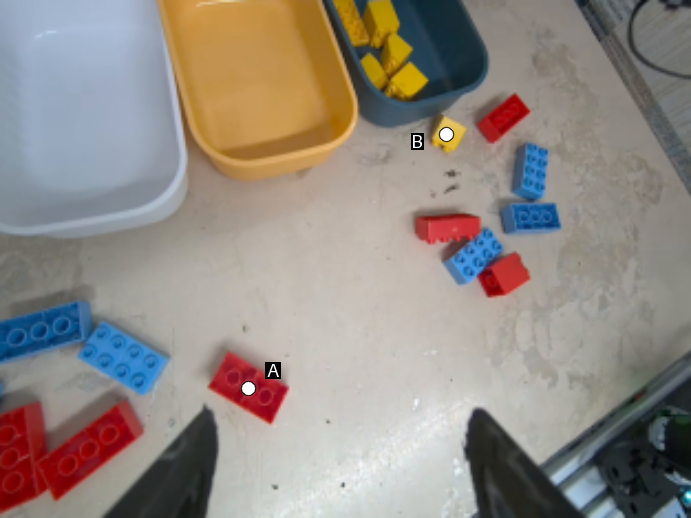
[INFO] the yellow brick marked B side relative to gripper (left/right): Right
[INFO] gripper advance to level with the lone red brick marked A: 0.157m
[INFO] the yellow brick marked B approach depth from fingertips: 0.359m
